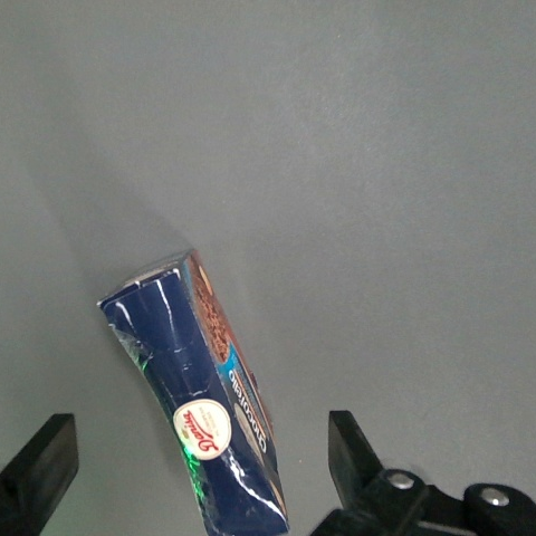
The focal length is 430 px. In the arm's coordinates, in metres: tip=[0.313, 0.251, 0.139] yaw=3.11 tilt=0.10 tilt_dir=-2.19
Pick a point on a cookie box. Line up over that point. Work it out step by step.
Cookie box: at (201, 398)
Going straight down, the gripper lands at: (199, 379)
Error right in the image: about 0.000 m
Error up in the image: about -0.009 m
Image right, in the arm's axes = (cos(yaw), sin(yaw)) = (cos(3.11), sin(3.11)) = (-1.000, 0.032)
Image up, in the arm's axes = (-sin(yaw), cos(yaw)) = (-0.032, -1.000)
Move = error right * image right + error up * image up = 0.000 * (-1.000, 0.032) + (-0.009) * (-0.032, -1.000) = (0.000, 0.009) m
Target = tip + move = (0.313, 0.251) + (0.000, 0.009) = (0.313, 0.260) m
Distance to move = sqrt(0.000^2 + 0.009^2) = 0.009 m
Lined up before the move (within 0.02 m)? 0.009 < 0.02, so yes
